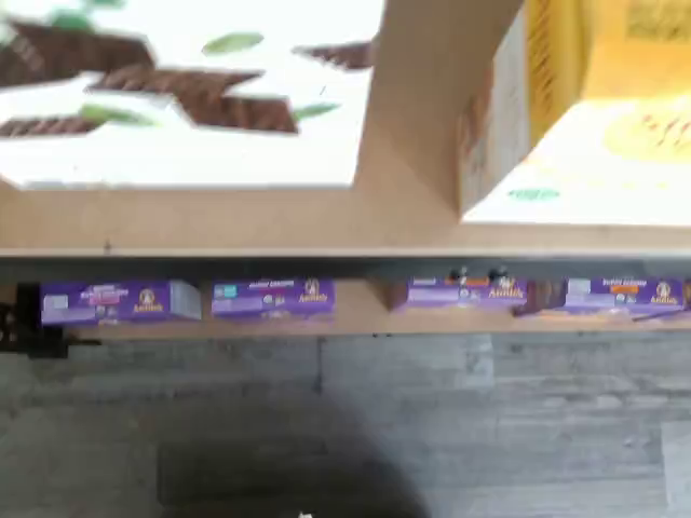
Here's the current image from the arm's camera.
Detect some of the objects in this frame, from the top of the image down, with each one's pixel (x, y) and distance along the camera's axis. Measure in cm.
1. white box: [94, 93], 18.4 cm
2. yellow and white box: [581, 113], 16.4 cm
3. purple box: [506, 292], 75.1 cm
4. purple box: [607, 297], 75.5 cm
5. purple box: [266, 298], 73.7 cm
6. purple box: [73, 303], 72.9 cm

